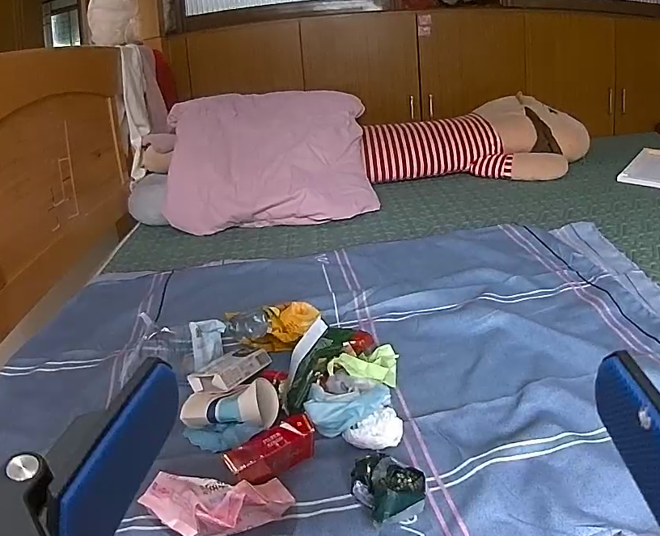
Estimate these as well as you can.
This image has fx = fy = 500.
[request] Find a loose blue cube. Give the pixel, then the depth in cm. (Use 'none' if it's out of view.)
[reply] none
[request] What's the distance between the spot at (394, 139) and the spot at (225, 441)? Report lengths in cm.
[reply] 101 cm
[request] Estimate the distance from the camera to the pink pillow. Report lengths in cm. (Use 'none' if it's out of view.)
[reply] 114 cm
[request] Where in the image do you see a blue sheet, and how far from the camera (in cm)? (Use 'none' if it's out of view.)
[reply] (529, 340), 60 cm
